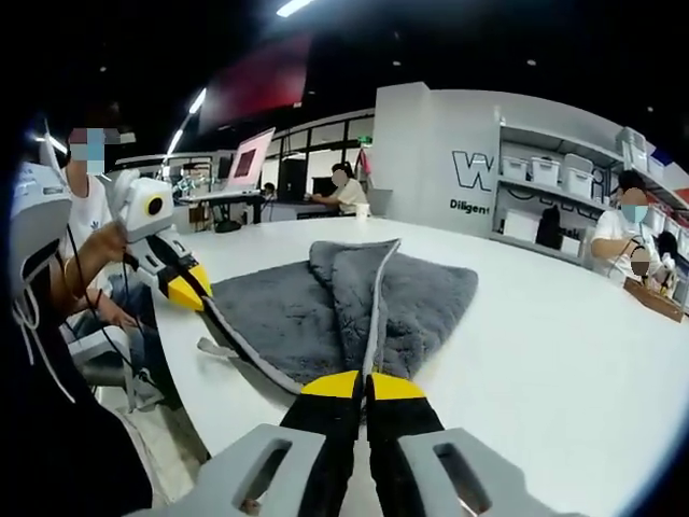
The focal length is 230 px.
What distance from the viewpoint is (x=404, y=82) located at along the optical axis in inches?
90.14

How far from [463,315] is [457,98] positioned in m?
3.18

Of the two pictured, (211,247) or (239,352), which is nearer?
(239,352)

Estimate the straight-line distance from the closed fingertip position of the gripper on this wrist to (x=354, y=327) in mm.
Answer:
48

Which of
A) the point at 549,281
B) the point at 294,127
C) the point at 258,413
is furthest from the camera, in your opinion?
the point at 294,127

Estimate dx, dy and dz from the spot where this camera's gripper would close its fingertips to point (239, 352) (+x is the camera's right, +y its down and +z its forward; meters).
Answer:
(-0.103, 0.010, 0.025)

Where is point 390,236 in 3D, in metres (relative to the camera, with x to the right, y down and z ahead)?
(0.113, -0.110, 0.750)

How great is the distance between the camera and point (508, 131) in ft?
5.17

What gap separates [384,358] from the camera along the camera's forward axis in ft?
0.51

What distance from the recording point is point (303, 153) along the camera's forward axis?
4.57 meters

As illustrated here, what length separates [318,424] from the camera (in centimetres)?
6.1

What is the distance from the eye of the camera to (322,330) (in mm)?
185

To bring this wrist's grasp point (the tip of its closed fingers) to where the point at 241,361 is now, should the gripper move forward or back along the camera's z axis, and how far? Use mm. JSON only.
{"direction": "forward", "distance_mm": 25}

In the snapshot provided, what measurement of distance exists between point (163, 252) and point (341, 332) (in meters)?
0.25

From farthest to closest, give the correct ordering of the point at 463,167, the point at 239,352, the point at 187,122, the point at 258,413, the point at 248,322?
the point at 187,122 > the point at 463,167 > the point at 248,322 > the point at 239,352 > the point at 258,413

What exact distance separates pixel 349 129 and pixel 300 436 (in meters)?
4.54

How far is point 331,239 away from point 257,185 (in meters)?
0.38

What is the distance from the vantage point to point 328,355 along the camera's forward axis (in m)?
0.15

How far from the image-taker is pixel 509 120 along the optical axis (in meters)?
1.83

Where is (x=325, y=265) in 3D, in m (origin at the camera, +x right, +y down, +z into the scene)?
(-0.041, -0.005, 0.305)

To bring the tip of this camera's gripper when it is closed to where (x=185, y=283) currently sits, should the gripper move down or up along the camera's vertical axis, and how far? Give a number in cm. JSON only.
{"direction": "up", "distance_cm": 3.9}

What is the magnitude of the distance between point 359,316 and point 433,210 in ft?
9.33

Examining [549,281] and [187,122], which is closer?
[549,281]

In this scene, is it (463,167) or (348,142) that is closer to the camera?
(463,167)

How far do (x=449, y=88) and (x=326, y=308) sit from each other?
132.53 inches

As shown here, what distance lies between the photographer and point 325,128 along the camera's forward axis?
4.05m

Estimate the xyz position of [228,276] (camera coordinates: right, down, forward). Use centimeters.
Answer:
(-19.8, 1.1, 31.4)
